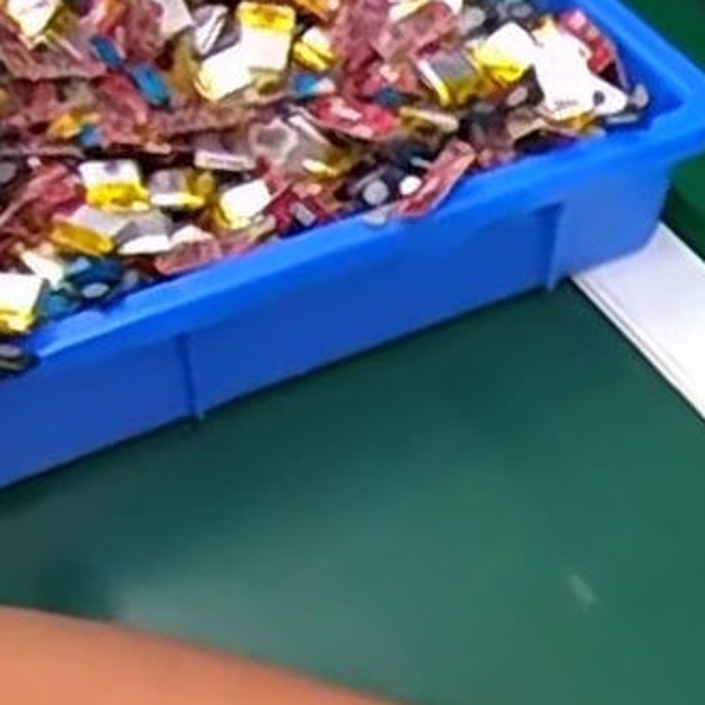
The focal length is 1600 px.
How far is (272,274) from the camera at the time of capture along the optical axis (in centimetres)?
45.3

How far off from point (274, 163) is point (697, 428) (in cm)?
14.7

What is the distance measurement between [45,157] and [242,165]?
0.198 ft

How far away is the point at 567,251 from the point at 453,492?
9.4 centimetres

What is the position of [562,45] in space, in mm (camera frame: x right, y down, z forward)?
(67, -98, 517)

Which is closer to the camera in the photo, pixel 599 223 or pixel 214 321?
pixel 214 321

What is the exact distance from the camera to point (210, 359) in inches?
18.48

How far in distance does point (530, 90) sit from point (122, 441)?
0.17 metres

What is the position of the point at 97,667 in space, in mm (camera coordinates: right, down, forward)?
(-56, 69, 352)

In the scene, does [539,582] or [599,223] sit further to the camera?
[599,223]

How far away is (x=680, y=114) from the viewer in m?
0.49

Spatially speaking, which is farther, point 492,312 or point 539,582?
point 492,312

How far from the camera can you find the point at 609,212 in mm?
510

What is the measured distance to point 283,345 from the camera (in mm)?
482

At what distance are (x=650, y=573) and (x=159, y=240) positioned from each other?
0.17 meters

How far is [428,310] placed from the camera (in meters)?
0.51

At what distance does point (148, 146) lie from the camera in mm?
484

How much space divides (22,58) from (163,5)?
68 mm

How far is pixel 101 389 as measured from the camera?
0.45 m

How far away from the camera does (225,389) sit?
485 mm

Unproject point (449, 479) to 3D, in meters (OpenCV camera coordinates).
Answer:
(0.028, 0.037, 0.474)
